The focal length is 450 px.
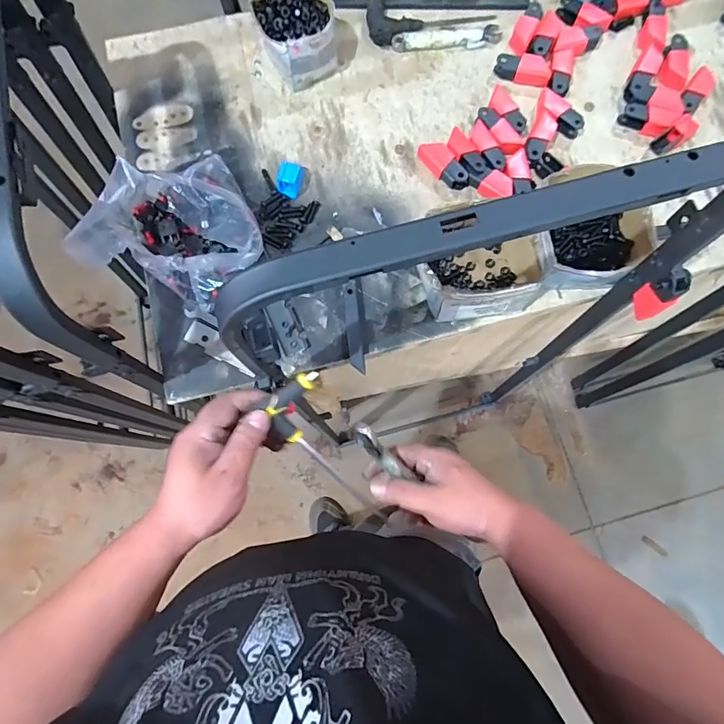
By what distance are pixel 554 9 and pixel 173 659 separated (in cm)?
104.4

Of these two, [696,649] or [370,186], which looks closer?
[696,649]

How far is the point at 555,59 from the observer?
2.460ft

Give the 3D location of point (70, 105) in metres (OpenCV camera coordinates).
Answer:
(-0.469, -0.412, 0.726)

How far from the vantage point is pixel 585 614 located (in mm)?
356

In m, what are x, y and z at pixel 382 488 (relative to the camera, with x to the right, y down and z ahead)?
(0.021, 0.126, 0.449)

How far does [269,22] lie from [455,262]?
471 millimetres

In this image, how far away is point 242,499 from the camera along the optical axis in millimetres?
377

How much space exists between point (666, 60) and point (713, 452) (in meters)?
1.337

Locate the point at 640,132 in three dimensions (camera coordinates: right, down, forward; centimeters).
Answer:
(45.4, -37.4, 73.5)

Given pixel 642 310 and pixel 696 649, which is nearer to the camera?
pixel 696 649

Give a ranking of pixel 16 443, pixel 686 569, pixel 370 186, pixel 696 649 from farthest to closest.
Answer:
1. pixel 686 569
2. pixel 16 443
3. pixel 370 186
4. pixel 696 649

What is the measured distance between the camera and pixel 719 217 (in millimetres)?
450

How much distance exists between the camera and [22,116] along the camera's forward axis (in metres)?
0.718

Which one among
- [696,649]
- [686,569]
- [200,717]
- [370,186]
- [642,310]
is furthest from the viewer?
[686,569]

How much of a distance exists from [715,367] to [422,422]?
3.338 ft

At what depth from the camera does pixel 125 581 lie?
1.127ft

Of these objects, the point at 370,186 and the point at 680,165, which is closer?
the point at 680,165

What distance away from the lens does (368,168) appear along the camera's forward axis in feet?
2.339

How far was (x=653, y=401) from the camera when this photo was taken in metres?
1.485

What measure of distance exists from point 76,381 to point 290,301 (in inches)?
11.28

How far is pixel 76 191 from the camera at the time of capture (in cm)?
87.8

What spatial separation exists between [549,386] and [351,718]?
1.371 meters
